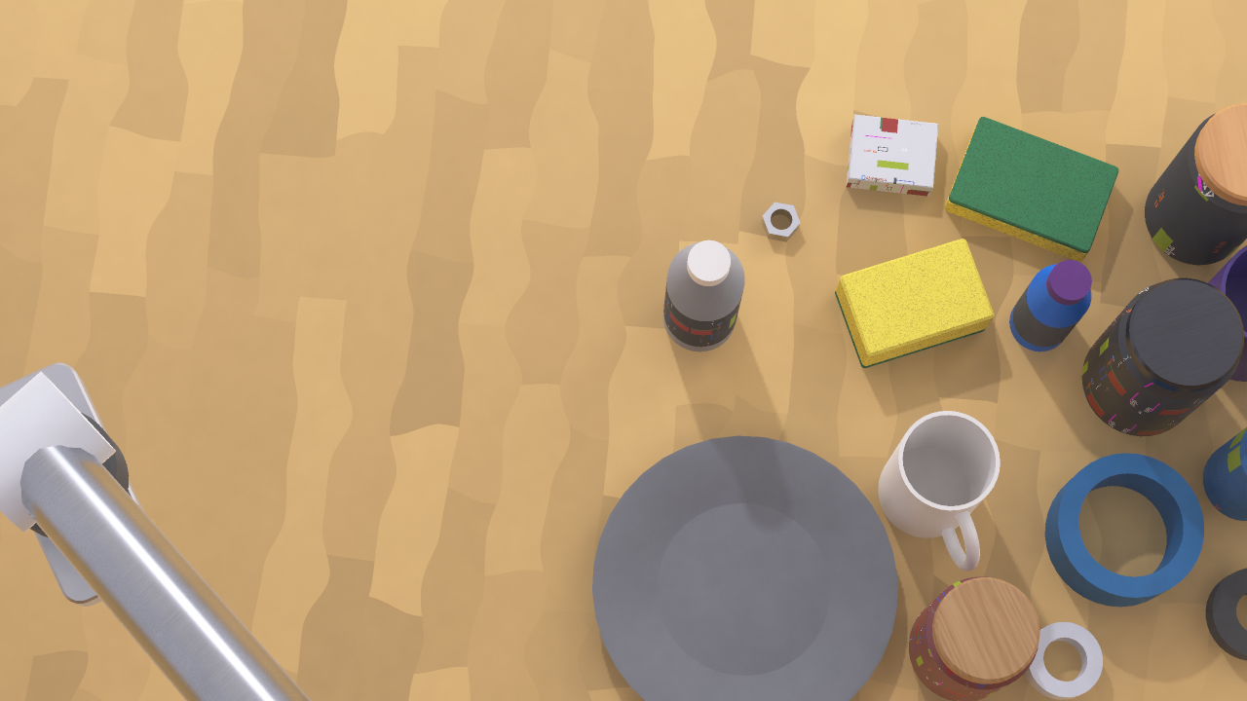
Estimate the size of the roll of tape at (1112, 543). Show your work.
Physical size ≈ 11.3 cm
Endpoints: (1070, 586), (1180, 476)
Size in pixels = √((1180 − 1070)² + (586 − 476)²) = 156 px
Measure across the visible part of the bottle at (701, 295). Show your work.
Physical size ≈ 5.3 cm
Endpoints: (666, 290), (739, 301)
Size in pixels = √((739 − 666)² + (301 − 290)²) = 74 px
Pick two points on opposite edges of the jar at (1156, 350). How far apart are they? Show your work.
Physical size ≈ 8.4 cm
Endpoints: (1119, 313), (1205, 399)
Size in pixels = √((1205 − 1119)² + (399 − 313)²) = 122 px
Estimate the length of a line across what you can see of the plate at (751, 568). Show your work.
Physical size ≈ 22.1 cm
Endpoints: (593, 568), (895, 568)
Size in pixels = 895 − 593 = 302 px
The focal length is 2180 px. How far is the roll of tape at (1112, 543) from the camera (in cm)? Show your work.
Distance from the camera = focal length × physical size / size in pixels = 2180 × 11.3 / 156 = 157.9 cm
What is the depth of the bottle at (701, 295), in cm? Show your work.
Distance from the camera = focal length × physical size / size in pixels = 2180 × 5.3 / 74 = 156.1 cm
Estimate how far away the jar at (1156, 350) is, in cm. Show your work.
Distance from the camera = focal length × physical size / size in pixels = 2180 × 8.4 / 122 = 150.1 cm
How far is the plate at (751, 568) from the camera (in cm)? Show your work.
Distance from the camera = focal length × physical size / size in pixels = 2180 × 22.1 / 302 = 159.5 cm
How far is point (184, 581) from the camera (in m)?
1.042
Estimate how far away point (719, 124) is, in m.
1.707
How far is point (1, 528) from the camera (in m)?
1.619
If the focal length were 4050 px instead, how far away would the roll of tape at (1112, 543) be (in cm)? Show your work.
Distance from the camera = focal length × physical size / size in pixels = 4050 × 11.3 / 156 = 293.4 cm
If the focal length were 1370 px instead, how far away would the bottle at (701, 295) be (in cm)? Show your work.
Distance from the camera = focal length × physical size / size in pixels = 1370 × 5.3 / 74 = 98.1 cm
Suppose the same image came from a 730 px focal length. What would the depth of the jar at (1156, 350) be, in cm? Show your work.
Distance from the camera = focal length × physical size / size in pixels = 730 × 8.4 / 122 = 50.3 cm
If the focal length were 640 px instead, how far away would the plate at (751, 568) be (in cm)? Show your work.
Distance from the camera = focal length × physical size / size in pixels = 640 × 22.1 / 302 = 46.8 cm
